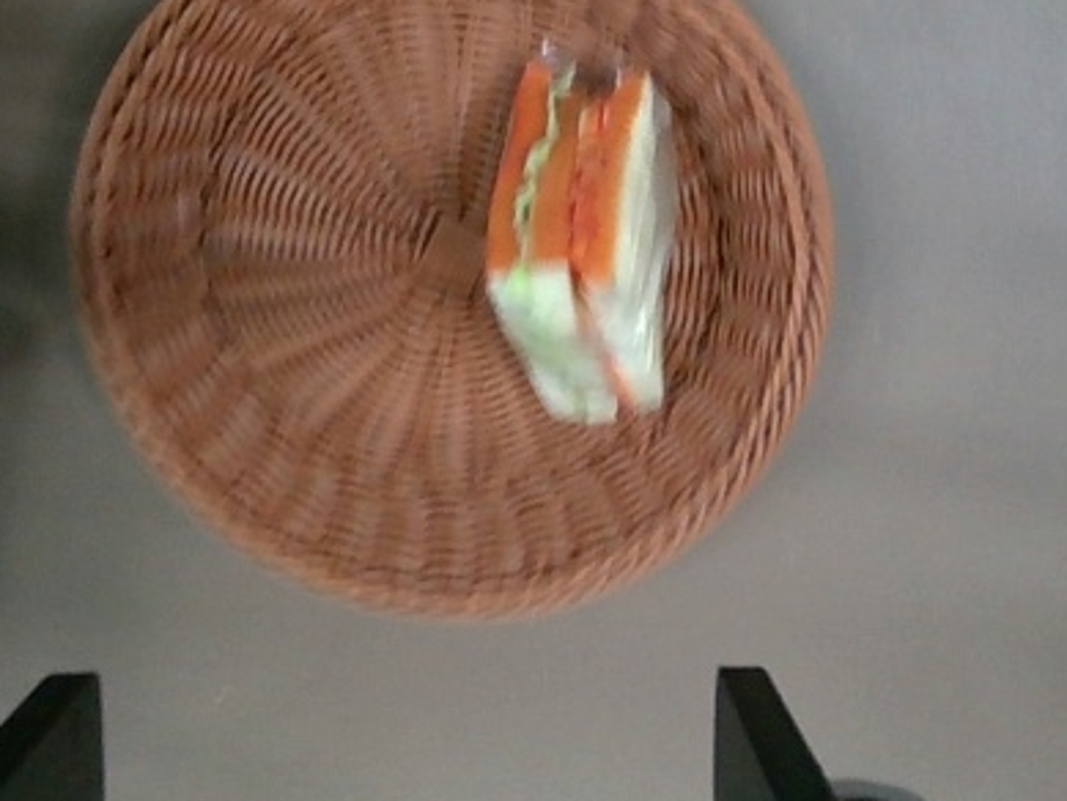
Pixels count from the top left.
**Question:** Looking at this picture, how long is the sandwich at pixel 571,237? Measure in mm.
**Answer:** Best guess, 146 mm.

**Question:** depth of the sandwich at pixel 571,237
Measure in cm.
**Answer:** I'd say 33.7 cm.

